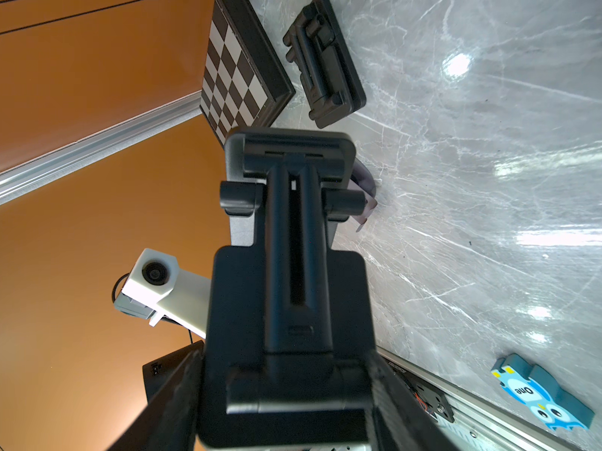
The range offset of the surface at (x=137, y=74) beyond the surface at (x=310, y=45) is 20.7 centimeters.
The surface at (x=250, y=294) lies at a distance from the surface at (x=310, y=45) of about 28.1 centimeters.
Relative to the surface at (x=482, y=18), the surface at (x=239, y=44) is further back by 16.4 centimeters.
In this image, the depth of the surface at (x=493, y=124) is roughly 21.3 centimeters.
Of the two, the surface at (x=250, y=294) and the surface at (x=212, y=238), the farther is the surface at (x=212, y=238).
